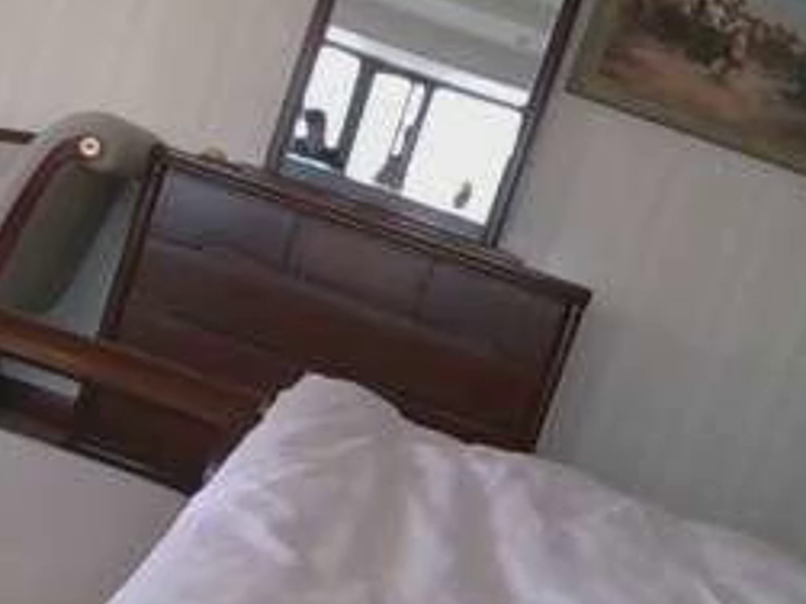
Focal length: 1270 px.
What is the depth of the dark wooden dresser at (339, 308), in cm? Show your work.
Physical size ≈ 112.2 cm
Edge pixels: (131, 236), (558, 385)
Size in the image = √((558 - 131)² + (385 - 236)²) = 452 px
Distance from the camera = focal length · physical size / size in the image = 1270 · 112.2 / 452 = 315.3 cm
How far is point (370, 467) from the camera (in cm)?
125.7
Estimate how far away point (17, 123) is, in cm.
358.5
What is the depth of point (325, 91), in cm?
351.4
